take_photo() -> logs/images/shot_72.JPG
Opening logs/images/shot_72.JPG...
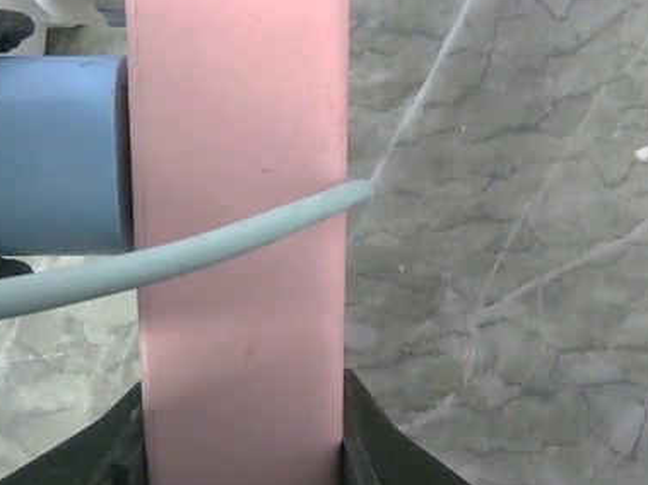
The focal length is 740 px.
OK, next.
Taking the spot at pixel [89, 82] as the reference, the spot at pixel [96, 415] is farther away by 4.1 inches.
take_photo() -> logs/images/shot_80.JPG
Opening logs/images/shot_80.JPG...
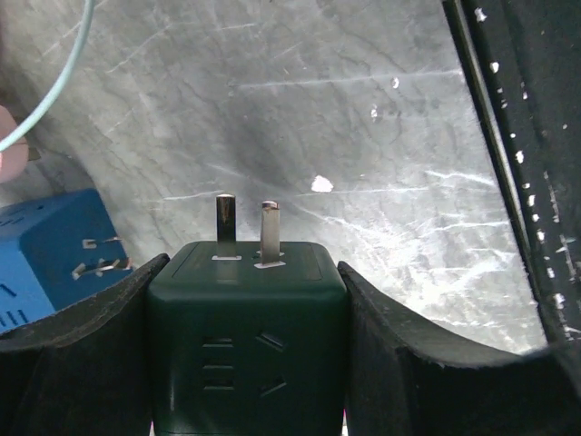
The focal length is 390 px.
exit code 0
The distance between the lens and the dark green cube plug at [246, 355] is 4.1 inches.
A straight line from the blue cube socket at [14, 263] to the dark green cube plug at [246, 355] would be 4.4 inches long.
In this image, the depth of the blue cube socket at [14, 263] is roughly 6.0 inches.
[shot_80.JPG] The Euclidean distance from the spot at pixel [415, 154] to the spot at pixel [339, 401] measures 4.5 inches.
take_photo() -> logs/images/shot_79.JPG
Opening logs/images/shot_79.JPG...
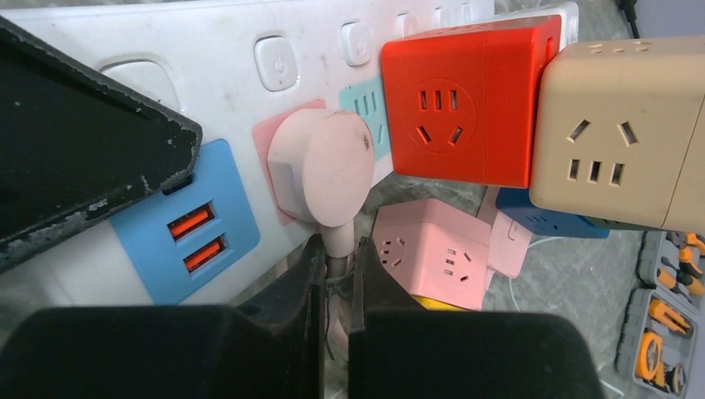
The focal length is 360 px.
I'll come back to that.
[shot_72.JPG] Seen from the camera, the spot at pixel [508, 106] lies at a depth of 6.6 inches.
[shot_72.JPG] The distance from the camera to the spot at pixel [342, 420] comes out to 4.1 inches.
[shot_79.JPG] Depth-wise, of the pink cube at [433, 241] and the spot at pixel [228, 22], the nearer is the spot at pixel [228, 22].
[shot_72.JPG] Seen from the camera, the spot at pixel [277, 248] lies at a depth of 3.8 inches.
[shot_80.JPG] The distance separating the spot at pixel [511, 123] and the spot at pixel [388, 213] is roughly 2.5 inches.
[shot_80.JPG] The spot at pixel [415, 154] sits 7.0 inches from the camera.
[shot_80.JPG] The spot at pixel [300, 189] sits 7.5 inches from the camera.
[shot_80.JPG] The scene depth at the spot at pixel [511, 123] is 6.6 inches.
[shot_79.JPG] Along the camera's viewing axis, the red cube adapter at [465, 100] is 5.2 inches out.
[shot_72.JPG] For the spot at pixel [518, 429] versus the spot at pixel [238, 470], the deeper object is the spot at pixel [518, 429].
